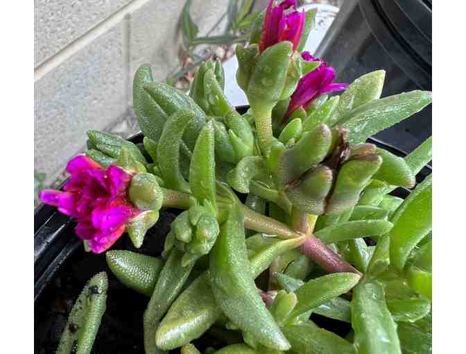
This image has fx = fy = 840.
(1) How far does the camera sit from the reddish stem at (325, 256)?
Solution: 270 millimetres
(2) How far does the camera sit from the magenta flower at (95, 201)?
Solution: 225 millimetres
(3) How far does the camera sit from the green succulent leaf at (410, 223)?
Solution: 257 millimetres
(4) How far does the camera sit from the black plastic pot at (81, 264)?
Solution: 295 millimetres
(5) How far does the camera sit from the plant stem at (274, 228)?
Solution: 265 millimetres
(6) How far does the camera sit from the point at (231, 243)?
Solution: 246 millimetres
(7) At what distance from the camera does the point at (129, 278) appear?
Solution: 256 millimetres
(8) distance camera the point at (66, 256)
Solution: 290 millimetres
